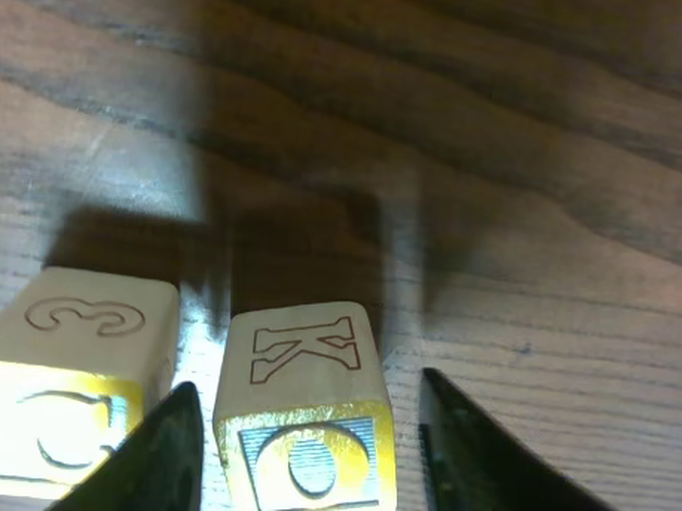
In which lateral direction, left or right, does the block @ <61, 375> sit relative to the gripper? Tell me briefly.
To reach the block @ <61, 375>, the hand has to go left.
